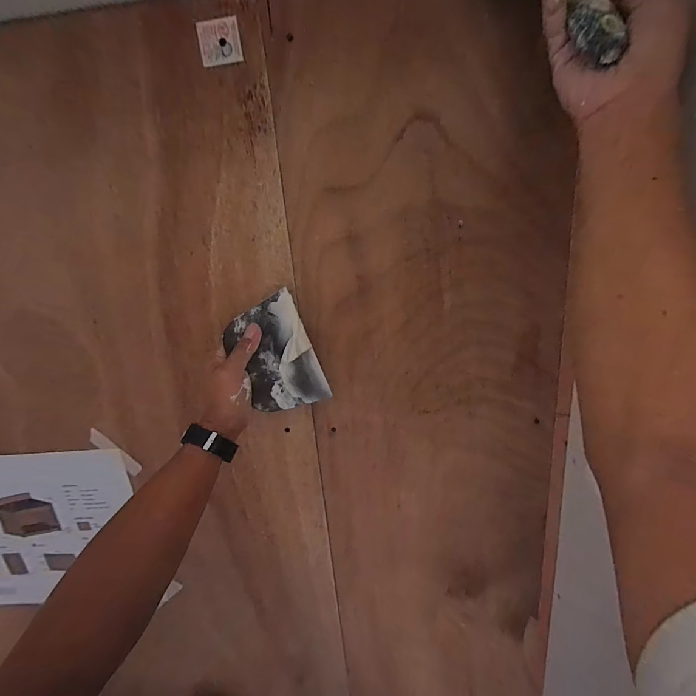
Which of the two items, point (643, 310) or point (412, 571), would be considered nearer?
point (643, 310)

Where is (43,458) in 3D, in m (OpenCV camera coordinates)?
(-0.489, 0.178, 0.563)

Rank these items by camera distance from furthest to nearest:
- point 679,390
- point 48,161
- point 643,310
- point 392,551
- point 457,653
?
point 457,653 > point 392,551 > point 48,161 > point 643,310 > point 679,390

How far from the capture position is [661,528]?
177 mm

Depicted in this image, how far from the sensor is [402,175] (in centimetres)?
40.7

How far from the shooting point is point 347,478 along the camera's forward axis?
0.536 meters

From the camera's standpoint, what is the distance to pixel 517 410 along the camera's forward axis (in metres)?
0.488

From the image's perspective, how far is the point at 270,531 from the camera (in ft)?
1.911

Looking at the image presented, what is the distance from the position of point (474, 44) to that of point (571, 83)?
0.137m

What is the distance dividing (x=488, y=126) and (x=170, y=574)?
1.925 feet

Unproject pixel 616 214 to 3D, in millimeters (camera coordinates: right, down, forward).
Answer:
(195, -97, 255)

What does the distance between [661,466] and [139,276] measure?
552mm

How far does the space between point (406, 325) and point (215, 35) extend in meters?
0.386

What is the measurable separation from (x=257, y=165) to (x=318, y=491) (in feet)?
1.514

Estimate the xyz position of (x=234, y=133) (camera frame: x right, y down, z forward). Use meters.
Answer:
(-0.133, -0.249, 0.409)

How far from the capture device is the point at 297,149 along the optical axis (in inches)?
16.02

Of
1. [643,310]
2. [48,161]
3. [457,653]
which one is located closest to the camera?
[643,310]

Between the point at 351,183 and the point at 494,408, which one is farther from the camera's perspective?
the point at 494,408

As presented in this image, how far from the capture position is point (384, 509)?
0.546 metres

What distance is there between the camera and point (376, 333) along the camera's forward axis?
46.9 cm

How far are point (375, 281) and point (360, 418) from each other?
0.196 m

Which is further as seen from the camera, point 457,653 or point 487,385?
point 457,653

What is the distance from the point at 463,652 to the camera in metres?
0.627
